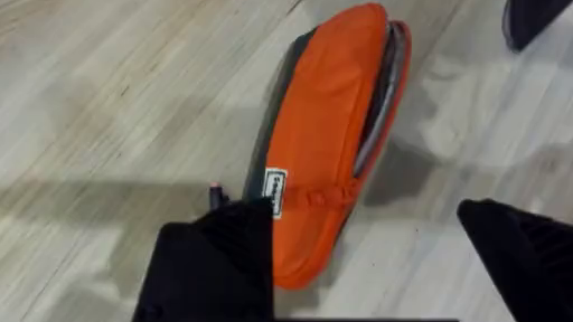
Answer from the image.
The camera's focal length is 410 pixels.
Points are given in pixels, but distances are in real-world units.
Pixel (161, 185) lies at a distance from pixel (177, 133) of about 4.3 centimeters.
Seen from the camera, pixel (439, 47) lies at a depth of 44.1 centimeters.
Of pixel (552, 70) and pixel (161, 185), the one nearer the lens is pixel (161, 185).
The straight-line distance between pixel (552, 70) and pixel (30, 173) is 55.7 centimeters.
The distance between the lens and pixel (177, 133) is 32.4 centimeters.
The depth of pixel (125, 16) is 32.4 centimeters.
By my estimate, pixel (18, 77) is 28.9 centimeters from the camera.
